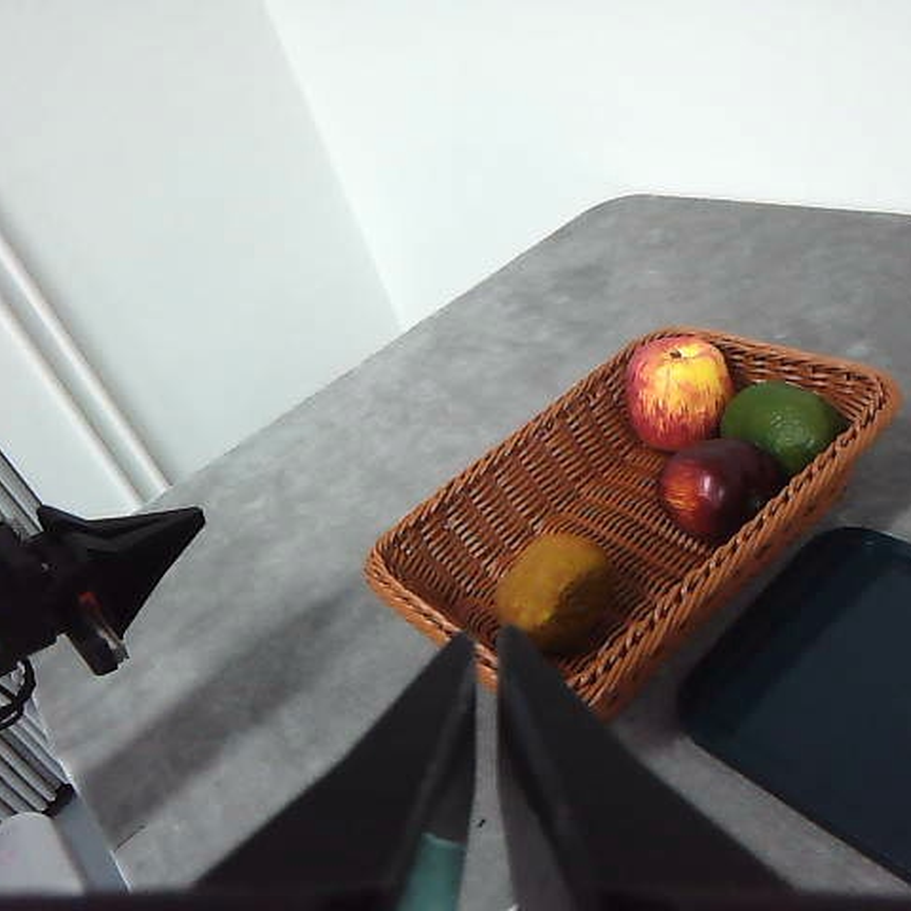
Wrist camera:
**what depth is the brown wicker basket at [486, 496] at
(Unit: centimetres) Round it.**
Estimated at 55 cm.

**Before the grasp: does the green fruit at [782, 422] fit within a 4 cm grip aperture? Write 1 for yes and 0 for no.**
0

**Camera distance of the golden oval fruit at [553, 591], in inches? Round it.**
The depth is 18 in.

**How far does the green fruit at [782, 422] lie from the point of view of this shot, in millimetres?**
491 mm from the camera.

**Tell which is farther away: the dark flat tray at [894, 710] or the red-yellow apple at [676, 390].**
The more distant is the red-yellow apple.

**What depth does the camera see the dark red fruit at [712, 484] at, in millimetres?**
Close to 472 mm.

